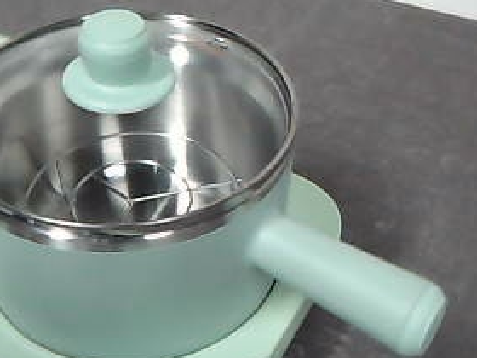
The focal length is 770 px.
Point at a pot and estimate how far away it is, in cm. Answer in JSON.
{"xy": [171, 171], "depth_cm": 38.6}
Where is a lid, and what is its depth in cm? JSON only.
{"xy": [114, 130], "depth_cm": 36.8}
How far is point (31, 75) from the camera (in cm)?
36.7
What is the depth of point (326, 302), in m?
0.323
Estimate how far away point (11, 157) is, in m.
0.359
